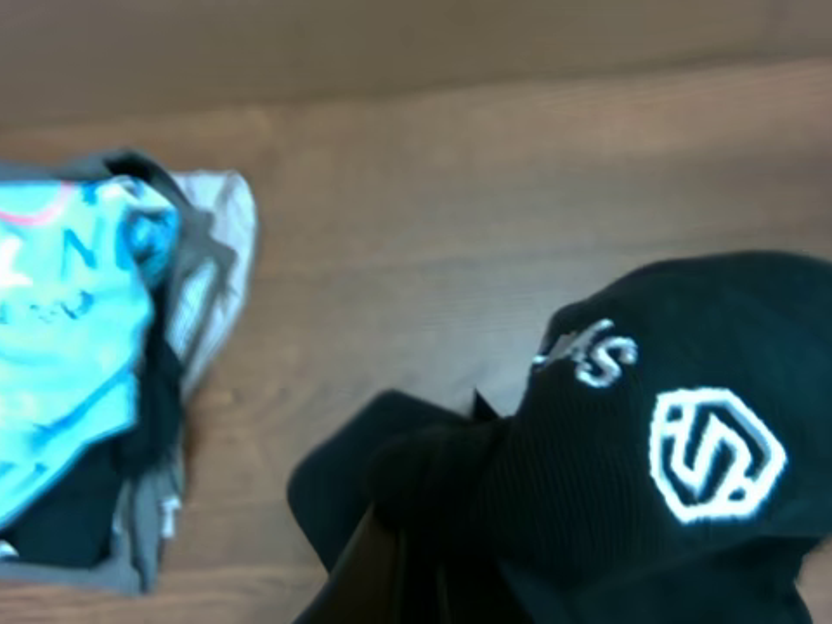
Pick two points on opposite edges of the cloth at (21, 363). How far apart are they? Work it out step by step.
Real size ~ 18.5 cm
Edge pixels: (21, 184), (21, 508)
Apparent size = 508 - 184 = 324 px
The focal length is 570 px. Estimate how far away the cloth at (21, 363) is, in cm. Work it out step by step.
Depth = focal length * real size / apparent size = 570 * 18.5 / 324 = 32.5 cm
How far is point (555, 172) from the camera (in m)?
0.468
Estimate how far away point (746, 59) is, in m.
0.498
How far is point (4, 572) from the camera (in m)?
0.342
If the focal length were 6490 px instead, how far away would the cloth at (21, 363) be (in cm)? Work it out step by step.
Depth = focal length * real size / apparent size = 6490 * 18.5 / 324 = 370.6 cm
